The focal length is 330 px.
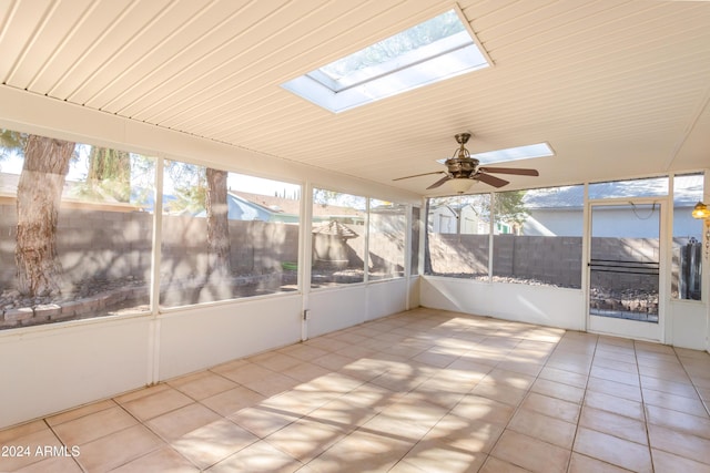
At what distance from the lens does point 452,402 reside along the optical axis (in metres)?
2.92

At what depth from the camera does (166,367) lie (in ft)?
10.5

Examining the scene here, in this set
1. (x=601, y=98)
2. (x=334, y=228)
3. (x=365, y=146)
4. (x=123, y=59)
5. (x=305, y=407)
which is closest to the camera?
(x=123, y=59)

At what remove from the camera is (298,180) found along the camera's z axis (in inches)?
178

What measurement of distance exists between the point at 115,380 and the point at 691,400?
17.1ft

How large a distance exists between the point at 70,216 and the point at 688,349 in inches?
289

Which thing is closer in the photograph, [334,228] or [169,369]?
[169,369]

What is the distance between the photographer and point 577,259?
5.43 meters

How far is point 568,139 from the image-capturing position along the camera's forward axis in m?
3.19

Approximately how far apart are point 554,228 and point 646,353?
7.10ft

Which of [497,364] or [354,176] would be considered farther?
[354,176]

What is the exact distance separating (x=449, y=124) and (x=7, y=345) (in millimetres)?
3795

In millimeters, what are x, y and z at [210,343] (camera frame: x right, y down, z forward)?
(-1571, 1168, 3566)

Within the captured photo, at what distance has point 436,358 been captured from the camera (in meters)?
4.02

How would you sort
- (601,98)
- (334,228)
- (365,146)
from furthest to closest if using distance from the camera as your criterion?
(334,228)
(365,146)
(601,98)

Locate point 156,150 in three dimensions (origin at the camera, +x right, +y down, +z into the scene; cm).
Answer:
(-190, -83, 316)

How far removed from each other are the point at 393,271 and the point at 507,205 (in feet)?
8.11

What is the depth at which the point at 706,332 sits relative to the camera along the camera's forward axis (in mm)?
4406

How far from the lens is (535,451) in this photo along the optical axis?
88.8 inches

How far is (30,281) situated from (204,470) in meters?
2.00

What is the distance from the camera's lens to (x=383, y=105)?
98.5 inches

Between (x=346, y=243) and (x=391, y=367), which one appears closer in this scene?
(x=391, y=367)

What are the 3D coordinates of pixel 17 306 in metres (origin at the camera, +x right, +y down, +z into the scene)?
(-2.55, 0.53, 2.48)
